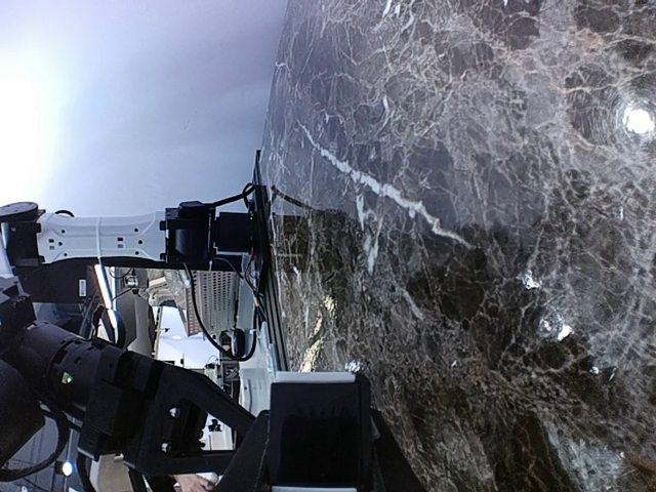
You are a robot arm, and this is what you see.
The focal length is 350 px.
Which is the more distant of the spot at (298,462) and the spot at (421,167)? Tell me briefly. The spot at (421,167).
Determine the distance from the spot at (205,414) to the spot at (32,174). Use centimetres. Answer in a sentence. That's roughly 72.0 centimeters.
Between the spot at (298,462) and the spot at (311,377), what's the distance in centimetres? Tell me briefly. roughly 2.0 centimeters
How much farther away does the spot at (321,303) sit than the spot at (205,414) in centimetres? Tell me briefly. Close to 4.6 centimeters.
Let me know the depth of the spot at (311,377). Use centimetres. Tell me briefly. Roughly 7.6 centimeters from the viewpoint.
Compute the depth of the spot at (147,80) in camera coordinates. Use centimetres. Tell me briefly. Close to 53.1 centimeters.
